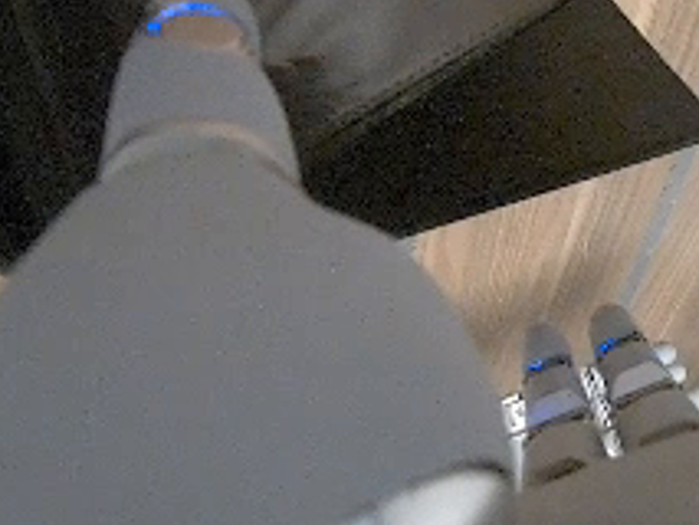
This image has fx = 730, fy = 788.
Q1. What distance separates the surface at <631, 11> from the camera in cm?
A1. 34.7 centimeters

Q2. which one is more distant the surface at <605, 257> or the surface at <684, 310>
A2. the surface at <684, 310>

Q3. Compute the depth of the surface at <539, 132> in camera coordinates. In cm, please.
A3. 21.0 centimeters

Q4. What is the distance between the camera and the surface at <336, 70> in cm?
A4. 18.2 centimeters

Q5. Depth comparison between the surface at <529, 100> and the surface at <694, 270>: which is farther?
A5. the surface at <694, 270>

Q6. Give the 3D distance separating the surface at <684, 310> and the surface at <539, 132>. In cm, please.
A6. 54.7 centimeters

